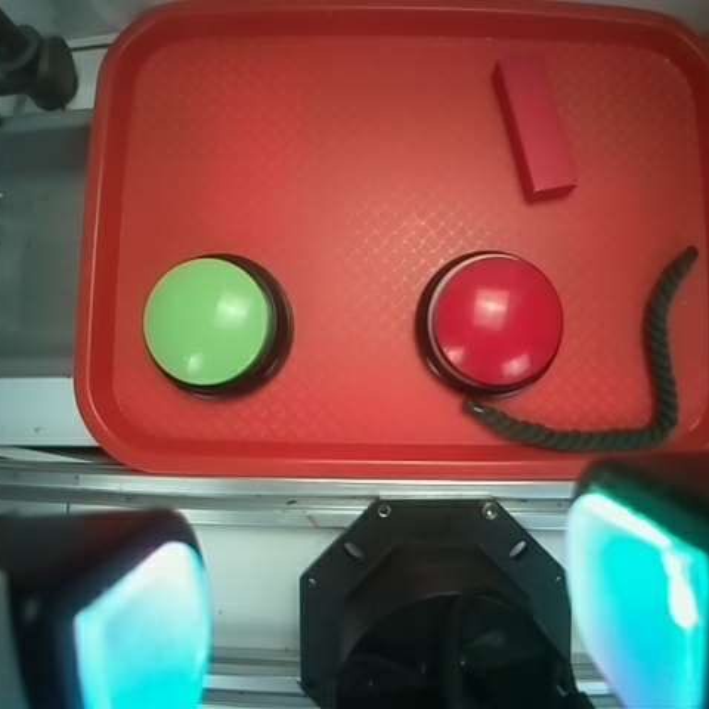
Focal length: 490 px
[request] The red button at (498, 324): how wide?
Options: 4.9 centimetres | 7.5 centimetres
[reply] 7.5 centimetres
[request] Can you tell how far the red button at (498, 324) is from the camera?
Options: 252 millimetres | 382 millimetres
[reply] 252 millimetres
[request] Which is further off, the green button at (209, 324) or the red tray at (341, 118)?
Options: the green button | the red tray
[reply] the red tray
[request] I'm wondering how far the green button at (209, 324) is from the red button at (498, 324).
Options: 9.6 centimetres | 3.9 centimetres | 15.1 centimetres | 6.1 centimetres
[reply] 15.1 centimetres
